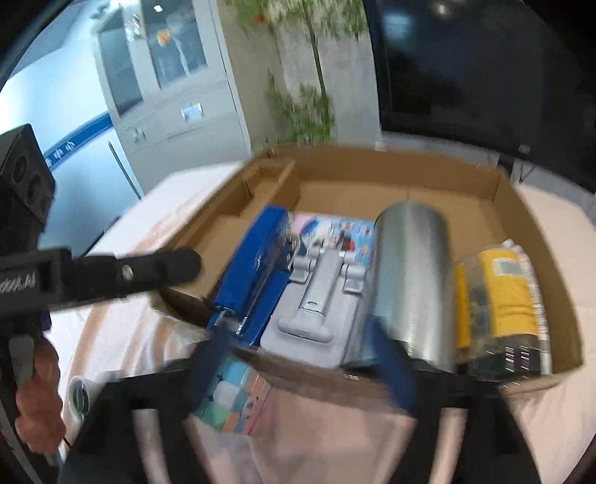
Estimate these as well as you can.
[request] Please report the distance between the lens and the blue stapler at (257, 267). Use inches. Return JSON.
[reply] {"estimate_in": 7.9}
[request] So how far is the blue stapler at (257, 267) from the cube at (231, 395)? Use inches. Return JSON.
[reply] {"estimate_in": 4.3}
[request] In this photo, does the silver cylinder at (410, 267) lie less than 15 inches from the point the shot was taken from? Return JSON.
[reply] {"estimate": true}
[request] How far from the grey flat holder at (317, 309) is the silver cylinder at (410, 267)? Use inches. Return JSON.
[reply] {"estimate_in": 3.2}
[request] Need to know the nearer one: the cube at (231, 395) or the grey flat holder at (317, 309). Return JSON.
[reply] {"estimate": "cube"}
